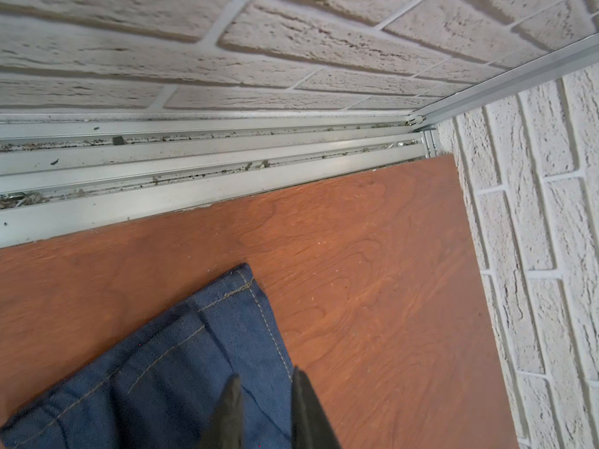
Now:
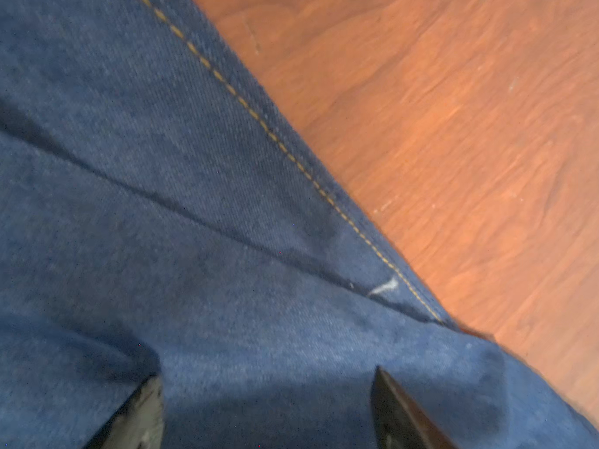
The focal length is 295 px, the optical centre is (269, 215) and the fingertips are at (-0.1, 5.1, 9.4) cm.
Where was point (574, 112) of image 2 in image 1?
[396, 386]
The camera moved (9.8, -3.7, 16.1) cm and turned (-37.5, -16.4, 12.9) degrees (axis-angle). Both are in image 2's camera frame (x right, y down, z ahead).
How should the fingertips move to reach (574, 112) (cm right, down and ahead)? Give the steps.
In image 1: (396, 386)
Lens distortion: small
Corrected for the turn = (396, 386) rotated by (37.5, 16.4, -12.9) degrees = (508, 143)
Shift in x = 508 − 574 = -66 px
Pixels from centre = 508 − 269 = 239 px
Depth = (focal length × move right − pixels from centre × move ahead) / shift = (295 × 9.8 − 239 × 16.1) / (-66) = (2891 − 3847.9) / (-66) = -956.9 / (-66) = 14.5 cm
Right of the camera ≈ 15.1 cm
Down from the camera ≈ -4.8 cm
From the fingertips = (right, down, depth) − fingertips = (15.1, -4.8, 14.5) − (-0.1, 5.1, 9.4) = (15.2, -9.9, 5.1) cm
Would the fingertips close on that exact spot? no
